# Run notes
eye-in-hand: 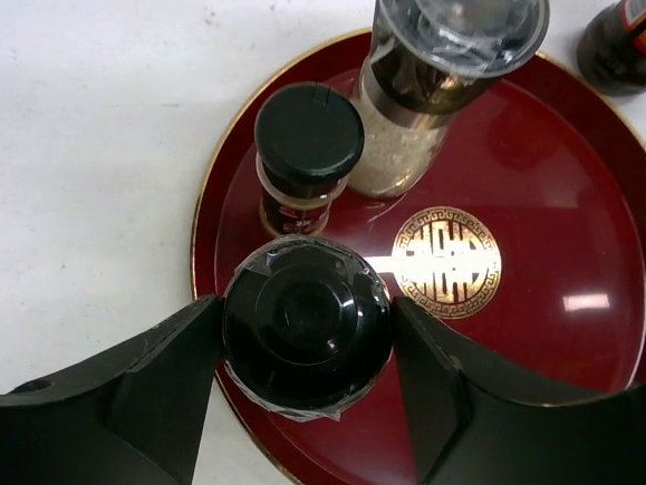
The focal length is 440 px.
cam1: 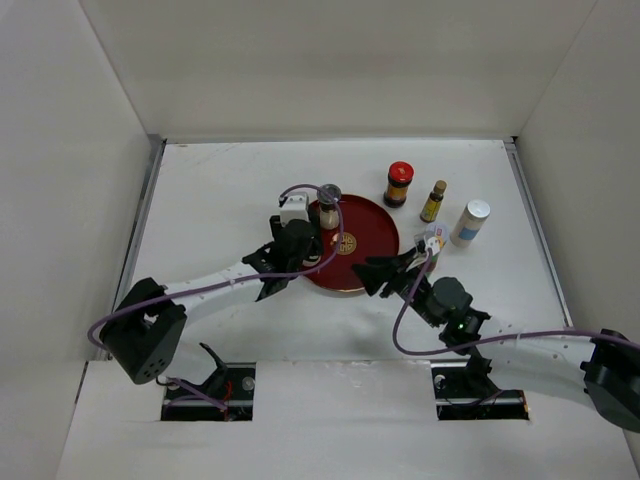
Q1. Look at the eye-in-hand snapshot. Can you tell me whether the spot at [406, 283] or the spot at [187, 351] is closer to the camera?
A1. spot at [187, 351]

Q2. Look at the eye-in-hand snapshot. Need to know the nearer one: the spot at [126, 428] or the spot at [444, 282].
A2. spot at [126, 428]

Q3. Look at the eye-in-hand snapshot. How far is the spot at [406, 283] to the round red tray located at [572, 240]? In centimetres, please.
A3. 12.0

